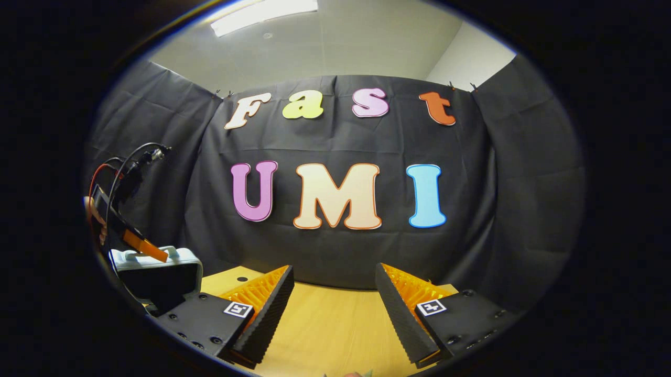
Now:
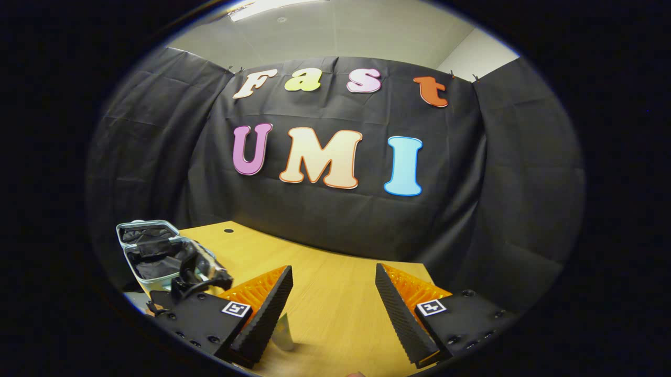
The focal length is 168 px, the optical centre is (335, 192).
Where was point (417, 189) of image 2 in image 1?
[442, 218]
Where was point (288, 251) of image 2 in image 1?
[314, 295]
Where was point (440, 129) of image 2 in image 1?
[454, 150]
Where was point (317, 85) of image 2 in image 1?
[320, 110]
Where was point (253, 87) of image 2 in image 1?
[247, 115]
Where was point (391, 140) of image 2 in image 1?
[409, 170]
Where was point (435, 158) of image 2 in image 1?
[454, 182]
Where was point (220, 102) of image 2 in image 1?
[210, 134]
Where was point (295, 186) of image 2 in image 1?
[313, 232]
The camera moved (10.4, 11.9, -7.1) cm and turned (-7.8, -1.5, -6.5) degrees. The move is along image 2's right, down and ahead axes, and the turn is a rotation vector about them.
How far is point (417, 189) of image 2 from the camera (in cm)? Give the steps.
In image 1: (442, 218)
Lens distortion: too large to triangulate
Depth ≈ 72.9 cm
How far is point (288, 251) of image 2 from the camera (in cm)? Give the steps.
In image 1: (314, 295)
Lens distortion: too large to triangulate
Depth ≈ 72.2 cm
